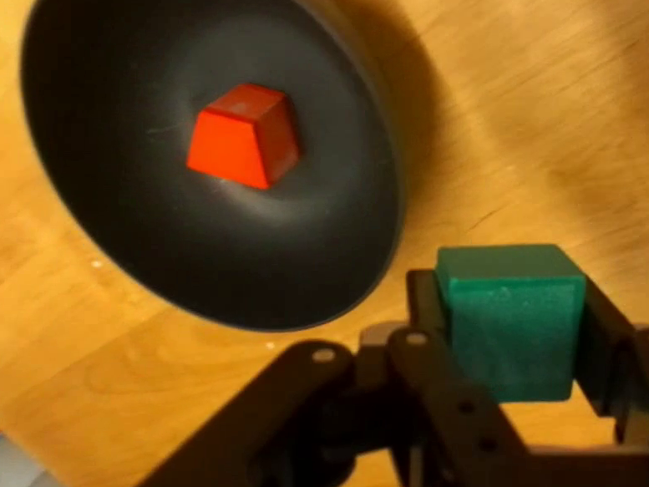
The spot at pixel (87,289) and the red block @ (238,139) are 231 mm apart.
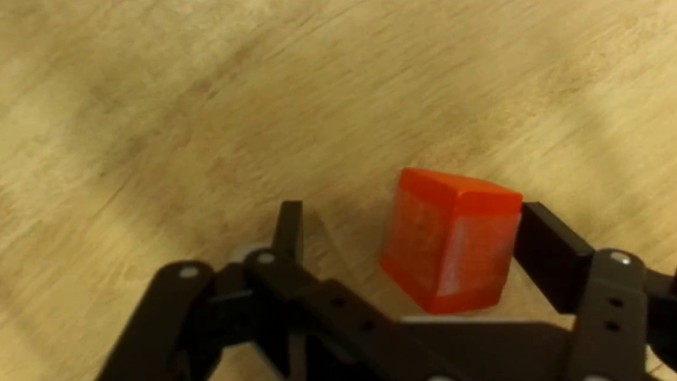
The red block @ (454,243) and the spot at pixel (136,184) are 117 mm apart.
